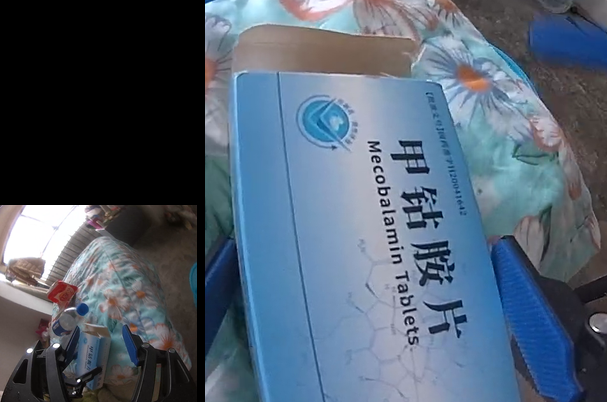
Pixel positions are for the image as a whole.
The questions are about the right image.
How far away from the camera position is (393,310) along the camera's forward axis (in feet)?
0.32

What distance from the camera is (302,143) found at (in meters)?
0.10

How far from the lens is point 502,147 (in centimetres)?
18.2

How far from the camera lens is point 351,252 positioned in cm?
9.8

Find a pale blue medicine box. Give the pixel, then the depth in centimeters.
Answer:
(374, 289), 9.7 centimeters

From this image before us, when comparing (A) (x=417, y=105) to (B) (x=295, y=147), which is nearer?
(B) (x=295, y=147)

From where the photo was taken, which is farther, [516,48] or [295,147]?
[516,48]

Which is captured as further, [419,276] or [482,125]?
[482,125]

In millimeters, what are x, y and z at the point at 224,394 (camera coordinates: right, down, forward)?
(-52, 61, 100)

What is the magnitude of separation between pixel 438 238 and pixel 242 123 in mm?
63

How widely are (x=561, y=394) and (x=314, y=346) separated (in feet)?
0.18

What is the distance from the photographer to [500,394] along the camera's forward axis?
0.318 feet

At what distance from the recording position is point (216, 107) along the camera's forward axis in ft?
0.41

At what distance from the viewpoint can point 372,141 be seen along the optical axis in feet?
0.37

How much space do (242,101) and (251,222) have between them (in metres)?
0.04

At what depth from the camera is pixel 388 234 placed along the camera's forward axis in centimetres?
10.4

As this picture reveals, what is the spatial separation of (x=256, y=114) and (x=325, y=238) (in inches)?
1.56

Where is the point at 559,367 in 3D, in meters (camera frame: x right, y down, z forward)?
(0.034, 0.037, 0.076)
